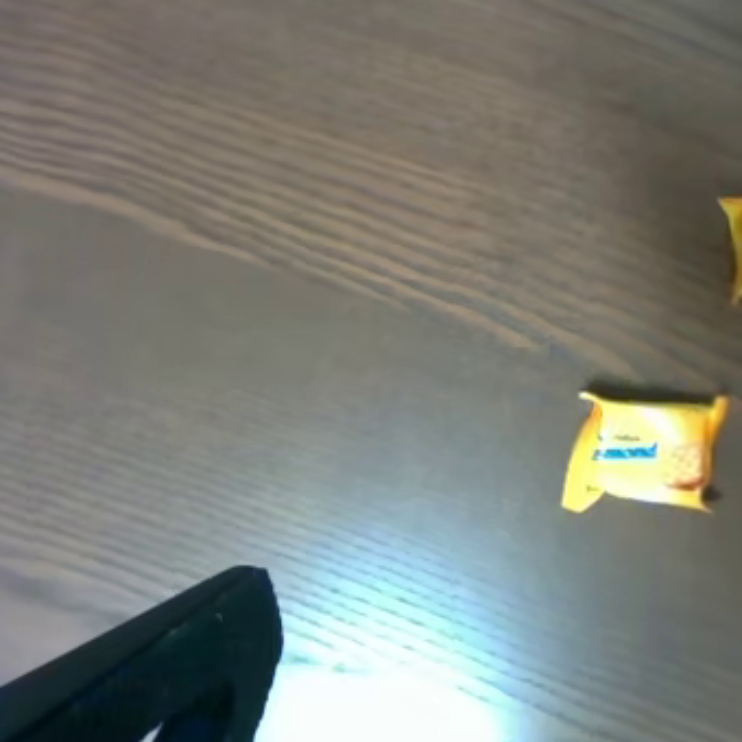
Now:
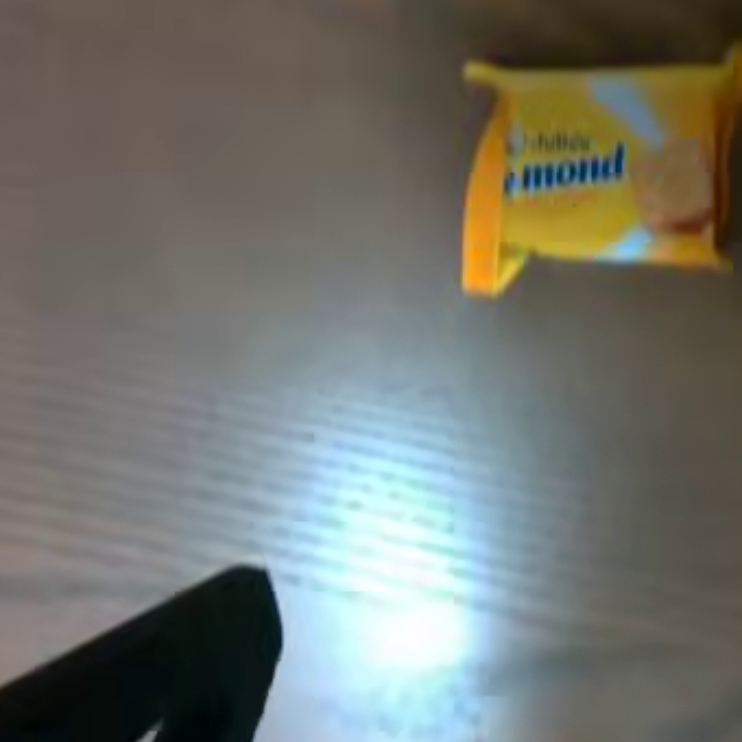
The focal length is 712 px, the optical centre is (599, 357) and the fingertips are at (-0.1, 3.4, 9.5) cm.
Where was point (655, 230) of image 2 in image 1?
[670, 486]
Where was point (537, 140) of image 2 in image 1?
[614, 434]
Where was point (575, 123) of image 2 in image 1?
[634, 428]
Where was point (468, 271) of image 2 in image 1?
[565, 498]
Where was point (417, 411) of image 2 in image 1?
[523, 574]
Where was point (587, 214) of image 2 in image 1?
[635, 474]
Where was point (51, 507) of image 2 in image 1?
[301, 606]
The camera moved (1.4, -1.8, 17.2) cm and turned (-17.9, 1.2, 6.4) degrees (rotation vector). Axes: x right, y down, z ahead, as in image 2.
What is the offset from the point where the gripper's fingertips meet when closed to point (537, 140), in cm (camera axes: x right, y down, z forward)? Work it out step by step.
In image 1: (614, 434)
Lens distortion: small
Without the rotation = (614, 434) rotated by (17.9, -1.2, -6.4) degrees = (595, 208)
Parallax in y = 208 - 140 = 68 px
Pixels from centre = 208 - 357 = -149 px
Depth = (focal length * move down - pixels from centre * move ahead) / parallax = (712 * (-1.8) - (-149) * 17.2) / 68 = (-1281.6 - (-2562.8)) / 68 = 1281.2 / 68 = 18.8 cm
Right of the camera = (x - centre x) * depth / focal length = (537 - 599) * 18.8 / 712 = -1.6 cm
Down from the camera = (y - centre y) * depth / focal length = (140 - 357) * 18.8 / 712 = -5.7 cm
From the fingertips = (right, down, depth) - fingertips = (-1.6, -5.7, 18.8) - (-0.1, 3.4, 9.5) = (-1.5, -9.1, 9.3) cm
Is that point where the fingertips would close? no
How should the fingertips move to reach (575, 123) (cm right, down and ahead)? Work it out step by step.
In image 1: (634, 428)
Lens distortion: small
Without the rotation = (634, 428) rotated by (17.9, -1.2, -6.4) degrees = (615, 200)
Parallax in y = 200 - 123 = 77 px
Pixels from centre = 200 - 357 = -157 px
Depth = (focal length * move down - pixels from centre * move ahead) / parallax = (712 * (-1.8) - (-157) * 17.2) / 77 = (-1281.6 - (-2700.4)) / 77 = 1418.8 / 77 = 18.4 cm
Right of the camera = (x - centre x) * depth / focal length = (575 - 599) * 18.4 / 712 = -0.6 cm
Down from the camera = (y - centre y) * depth / focal length = (123 - 357) * 18.4 / 712 = -6.0 cm
From the fingertips = (right, down, depth) - fingertips = (-0.6, -6.0, 18.4) - (-0.1, 3.4, 9.5) = (-0.5, -9.4, 8.9) cm
Is that point where the fingertips would close? no
